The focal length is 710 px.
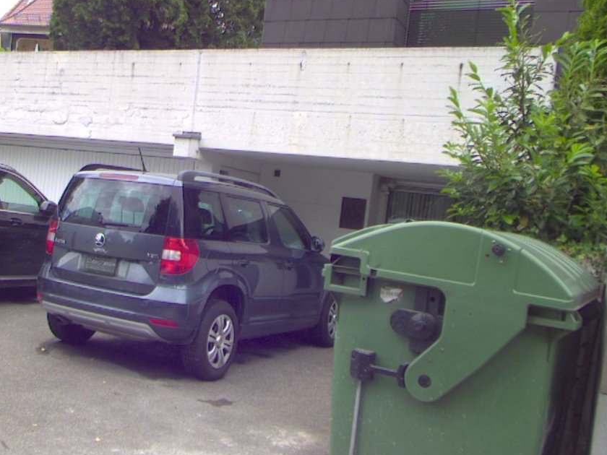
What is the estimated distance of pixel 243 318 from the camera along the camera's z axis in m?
6.33

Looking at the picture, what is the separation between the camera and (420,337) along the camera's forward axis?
3157 millimetres

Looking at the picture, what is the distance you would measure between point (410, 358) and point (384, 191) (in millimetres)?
8372

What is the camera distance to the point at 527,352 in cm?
314

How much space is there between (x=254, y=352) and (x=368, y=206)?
4435 mm

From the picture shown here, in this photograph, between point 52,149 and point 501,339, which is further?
point 52,149

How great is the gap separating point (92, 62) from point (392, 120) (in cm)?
463

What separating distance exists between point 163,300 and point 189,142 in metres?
4.48

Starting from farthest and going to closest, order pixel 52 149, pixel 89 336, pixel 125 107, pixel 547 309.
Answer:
pixel 52 149
pixel 125 107
pixel 89 336
pixel 547 309

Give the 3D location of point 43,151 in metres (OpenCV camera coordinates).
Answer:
(-4.38, -1.25, 11.51)

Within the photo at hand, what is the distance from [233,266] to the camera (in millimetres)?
6061

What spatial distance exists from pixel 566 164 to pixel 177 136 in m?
6.04

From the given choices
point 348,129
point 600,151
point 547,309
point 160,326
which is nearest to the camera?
point 547,309

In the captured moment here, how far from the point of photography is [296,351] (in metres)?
7.75

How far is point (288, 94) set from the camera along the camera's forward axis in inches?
369

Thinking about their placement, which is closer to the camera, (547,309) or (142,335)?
(547,309)

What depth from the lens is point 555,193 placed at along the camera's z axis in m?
4.41

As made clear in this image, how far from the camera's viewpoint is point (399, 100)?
8919 mm

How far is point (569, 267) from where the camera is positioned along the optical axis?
12.0ft

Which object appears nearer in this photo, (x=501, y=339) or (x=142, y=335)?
(x=501, y=339)

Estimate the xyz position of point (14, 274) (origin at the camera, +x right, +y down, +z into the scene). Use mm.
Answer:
(-3405, 535, 7993)

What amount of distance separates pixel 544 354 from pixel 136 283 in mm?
3344

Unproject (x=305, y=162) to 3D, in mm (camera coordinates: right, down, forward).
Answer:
(-9, -879, 10173)
